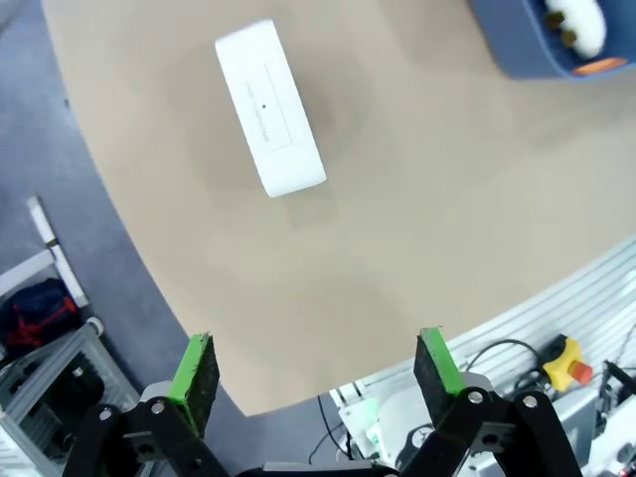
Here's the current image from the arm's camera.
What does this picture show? A robot gripper with green-edged fingers is above a tan tabletop holding a white rectangular object, with part of a blue container at the top right.
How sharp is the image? The image is somewhat soft and blurry, so fine details are hard to make out.
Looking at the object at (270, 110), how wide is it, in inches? 1.9
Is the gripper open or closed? Open
